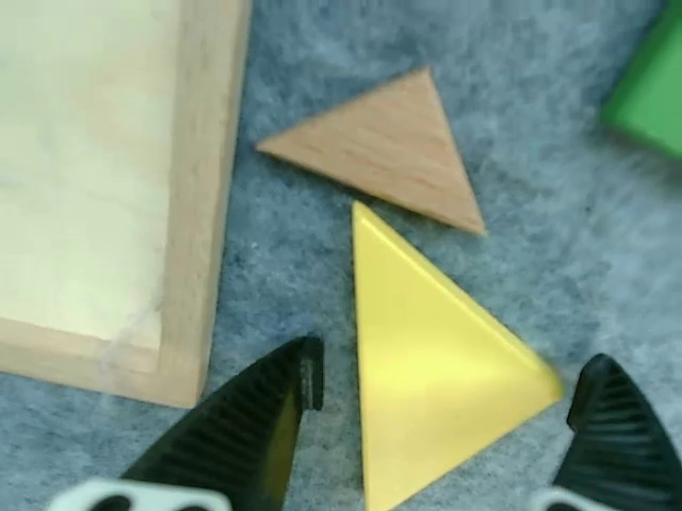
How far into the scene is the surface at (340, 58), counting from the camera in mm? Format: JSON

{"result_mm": 91}

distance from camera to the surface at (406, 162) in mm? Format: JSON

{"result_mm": 90}

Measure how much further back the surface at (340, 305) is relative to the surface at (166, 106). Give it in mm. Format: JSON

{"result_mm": 22}

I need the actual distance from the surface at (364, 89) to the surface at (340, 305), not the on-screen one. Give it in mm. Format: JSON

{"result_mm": 49}

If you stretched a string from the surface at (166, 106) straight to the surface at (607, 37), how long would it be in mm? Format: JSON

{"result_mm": 83}

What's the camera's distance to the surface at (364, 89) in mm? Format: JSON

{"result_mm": 93}

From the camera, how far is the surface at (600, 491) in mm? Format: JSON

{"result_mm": 76}

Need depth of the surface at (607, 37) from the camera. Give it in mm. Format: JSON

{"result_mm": 87}

